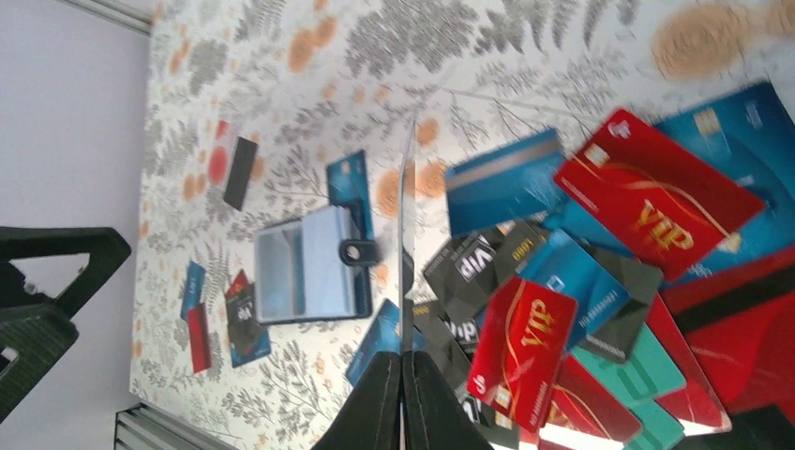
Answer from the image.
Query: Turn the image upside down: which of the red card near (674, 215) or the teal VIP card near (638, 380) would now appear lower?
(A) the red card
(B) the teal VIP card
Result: (A)
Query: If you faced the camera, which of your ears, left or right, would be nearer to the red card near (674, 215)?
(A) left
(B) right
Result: (A)
